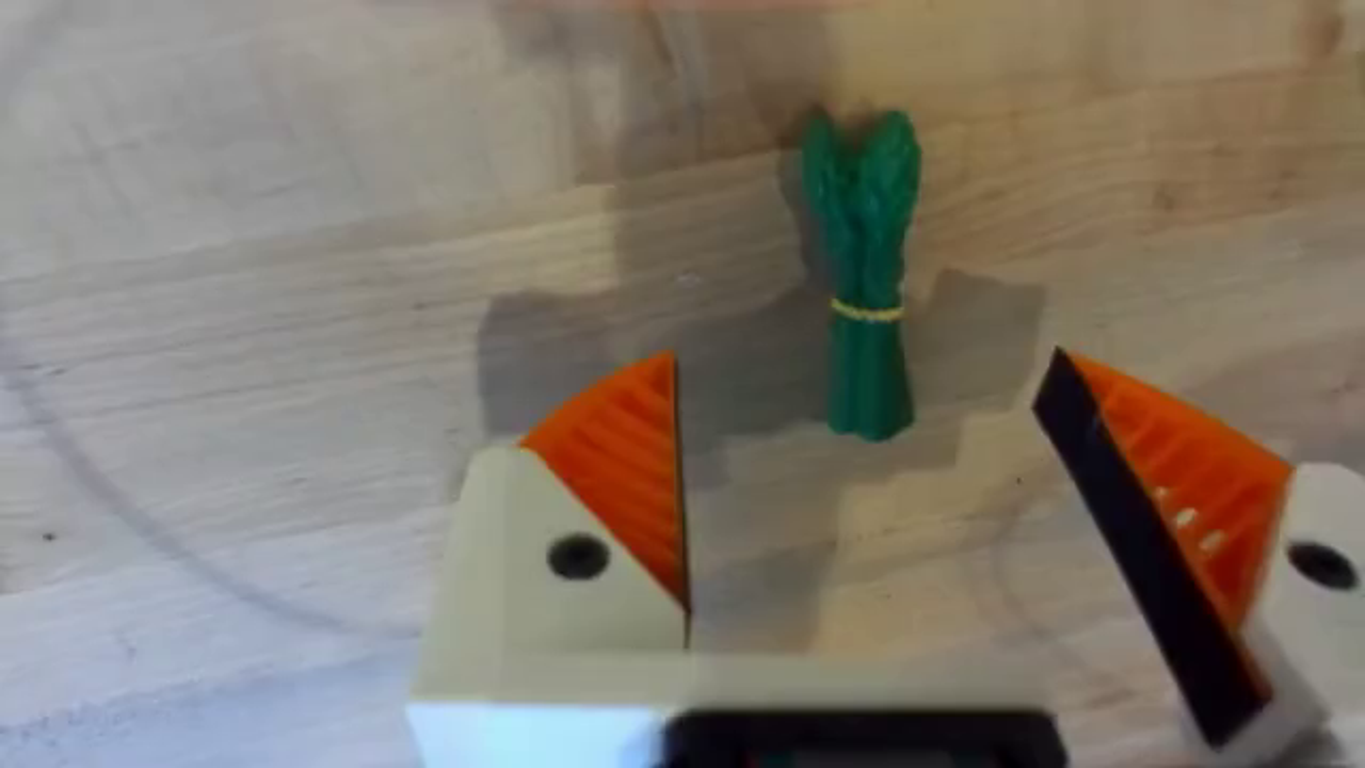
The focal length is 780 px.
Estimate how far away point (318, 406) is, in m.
0.232
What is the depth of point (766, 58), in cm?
21.5
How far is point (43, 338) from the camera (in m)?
0.208
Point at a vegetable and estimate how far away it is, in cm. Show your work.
Location: (858, 272)
Edge pixels: (859, 129), (859, 436)
Size in pixels = 436 - 129 = 307 px
Real size ≈ 9.3 cm
Depth = focal length × real size / size in pixels = 780 × 9.3 / 307 = 23.6 cm
